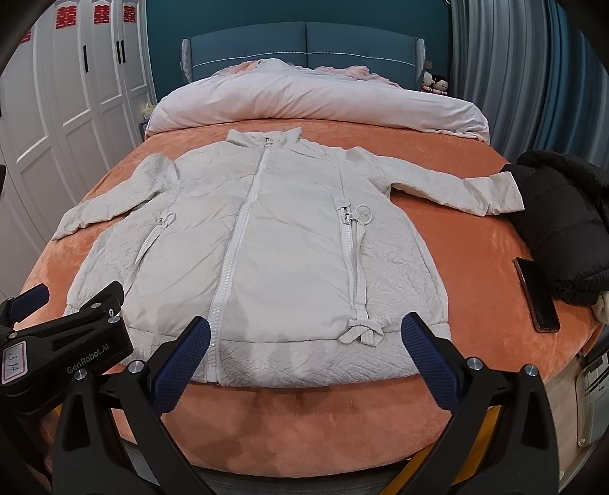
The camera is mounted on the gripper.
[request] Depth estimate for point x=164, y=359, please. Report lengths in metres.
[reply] Measured from the camera, point x=164, y=359 is 0.071 m away.
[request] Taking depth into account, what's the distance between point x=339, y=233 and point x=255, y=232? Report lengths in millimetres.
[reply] The direct distance between point x=339, y=233 and point x=255, y=232 works out to 115 mm.
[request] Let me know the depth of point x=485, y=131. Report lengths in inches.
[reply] Measured from the camera, point x=485, y=131 is 33.7 in away.
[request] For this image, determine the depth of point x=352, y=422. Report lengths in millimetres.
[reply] Relative to the camera, point x=352, y=422 sits at a depth of 179 mm.
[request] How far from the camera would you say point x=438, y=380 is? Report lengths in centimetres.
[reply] Point x=438, y=380 sits 6.8 cm from the camera.
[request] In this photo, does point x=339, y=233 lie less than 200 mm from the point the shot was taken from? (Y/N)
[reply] N.
